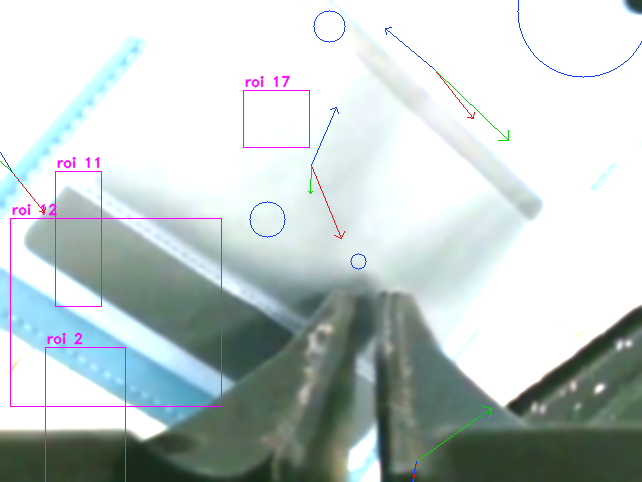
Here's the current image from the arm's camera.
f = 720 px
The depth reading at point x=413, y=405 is 86 mm.
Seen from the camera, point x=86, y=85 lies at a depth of 137 mm.
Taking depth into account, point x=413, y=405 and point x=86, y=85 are 89 mm apart.
